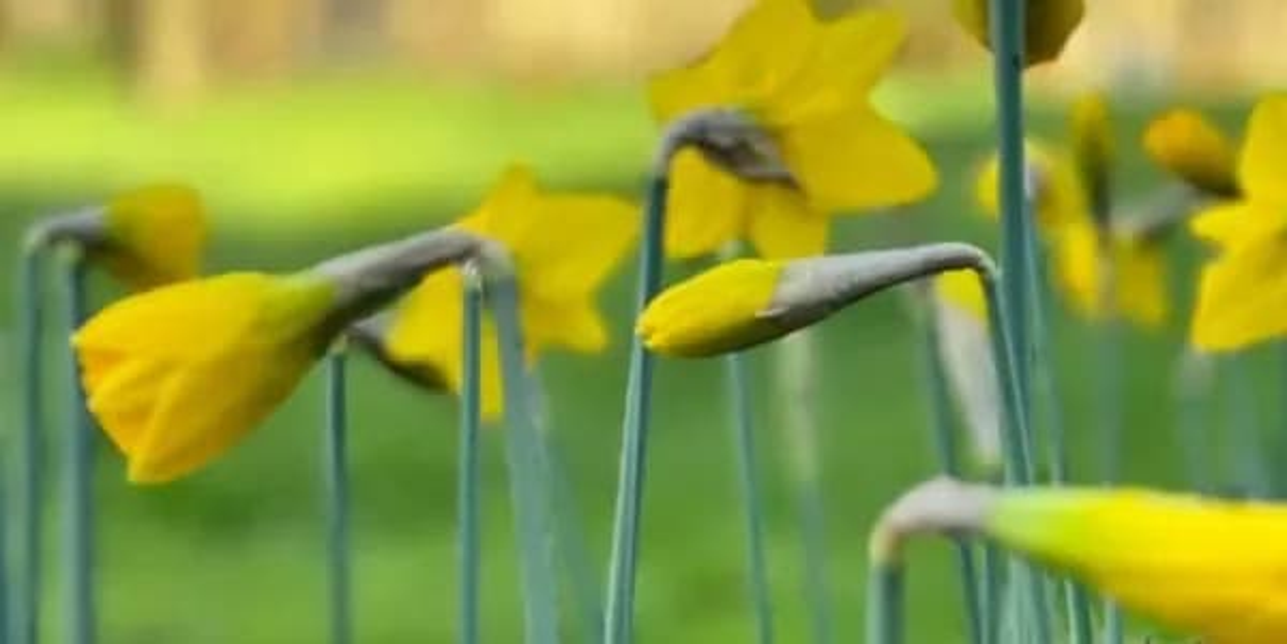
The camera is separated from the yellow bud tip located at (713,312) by 93.3 centimeters.
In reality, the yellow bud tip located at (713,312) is 1.5 centimeters wide.
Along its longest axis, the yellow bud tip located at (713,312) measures 2.7 centimeters.
